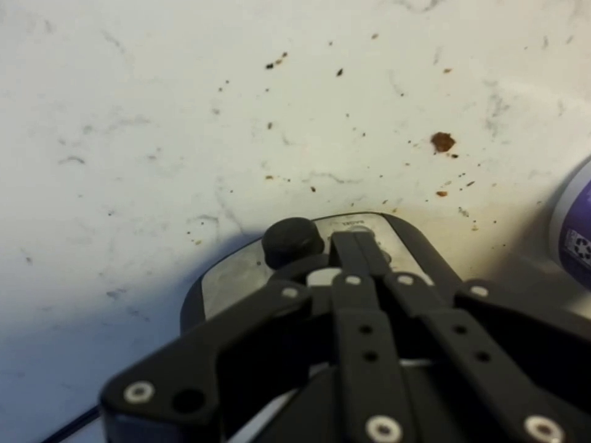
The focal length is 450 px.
Let me check the distance from the round black knob seen at x=292, y=239 to the point at x=105, y=194. ~0.096m
I'd like the distance from the camera to the round black knob seen at x=292, y=239. ~0.209m
How far off is the point at x=127, y=427 from whoever took this picture? ~0.079m
Which is nearest the camera out of the point at x=105, y=194 and the point at x=179, y=282? the point at x=105, y=194
Is distance camera to the point at x=56, y=299 smaller than 0.5m? yes
